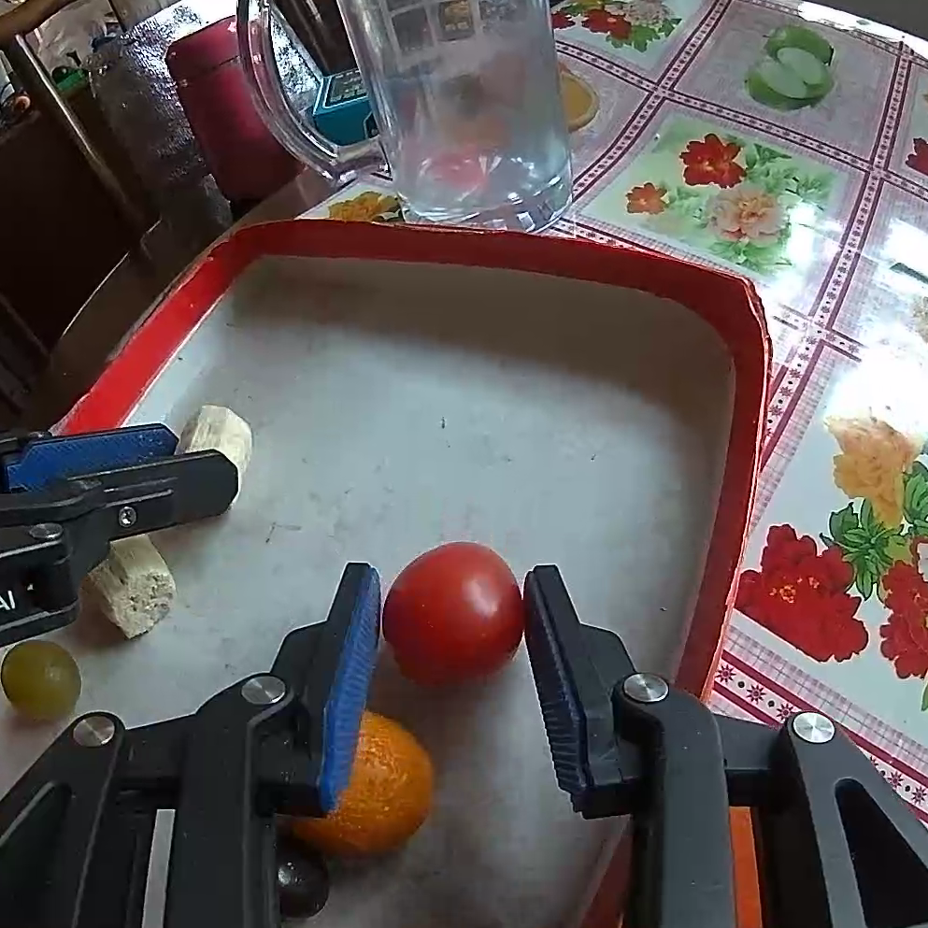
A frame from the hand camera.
Q: If the photo were rotated 180 degrees, would the green grape seen at column 37, row 677 be to the left or right of the red tomato seen at column 453, row 613?
A: right
Q: If I tell someone standing where the camera is to look left of the green grape seen at column 37, row 677 to find the red tomato seen at column 453, row 613, is that correct advice?
A: no
